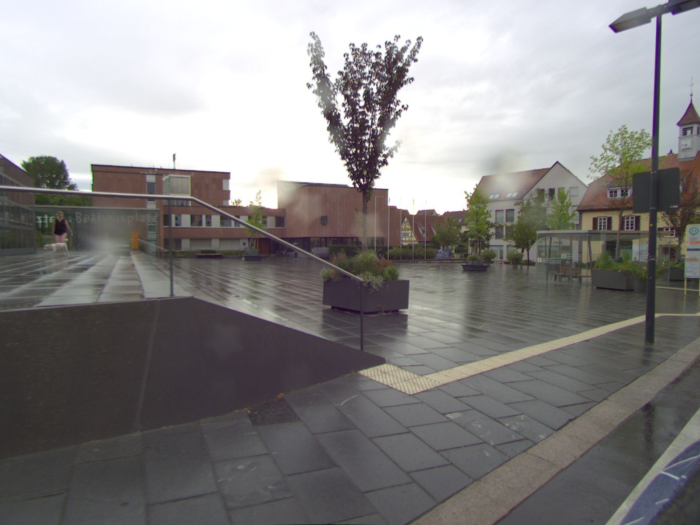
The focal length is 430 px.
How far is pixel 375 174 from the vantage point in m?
10.4

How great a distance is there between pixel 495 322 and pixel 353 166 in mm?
4596

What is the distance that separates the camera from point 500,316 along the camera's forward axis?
408 inches

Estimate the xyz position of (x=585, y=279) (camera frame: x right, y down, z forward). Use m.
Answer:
(13.88, 0.98, 26.59)

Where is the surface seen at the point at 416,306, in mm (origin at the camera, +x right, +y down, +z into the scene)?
(1730, 1105, 11463)

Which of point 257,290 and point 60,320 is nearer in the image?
point 60,320

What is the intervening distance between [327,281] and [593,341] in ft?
18.3

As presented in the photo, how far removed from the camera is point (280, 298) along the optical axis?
40.4ft

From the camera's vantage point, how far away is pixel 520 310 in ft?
37.8

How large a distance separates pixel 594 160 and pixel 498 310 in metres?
13.9

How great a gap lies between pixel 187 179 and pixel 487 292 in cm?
6125

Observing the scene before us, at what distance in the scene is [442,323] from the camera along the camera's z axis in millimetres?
8905

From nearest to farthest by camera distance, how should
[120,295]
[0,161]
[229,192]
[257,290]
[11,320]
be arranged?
[11,320] < [120,295] < [257,290] < [0,161] < [229,192]

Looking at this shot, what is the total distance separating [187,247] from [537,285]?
49.1 m

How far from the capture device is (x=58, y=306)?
10.6 feet

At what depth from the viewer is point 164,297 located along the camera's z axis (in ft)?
12.9

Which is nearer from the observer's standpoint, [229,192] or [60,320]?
[60,320]

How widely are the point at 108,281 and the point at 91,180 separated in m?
49.6

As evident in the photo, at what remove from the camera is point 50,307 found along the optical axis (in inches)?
127

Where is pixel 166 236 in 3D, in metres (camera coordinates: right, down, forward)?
(-24.56, -3.44, 56.90)

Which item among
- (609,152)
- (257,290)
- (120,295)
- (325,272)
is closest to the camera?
(120,295)

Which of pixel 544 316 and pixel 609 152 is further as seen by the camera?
pixel 609 152

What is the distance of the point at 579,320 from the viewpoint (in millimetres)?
10394
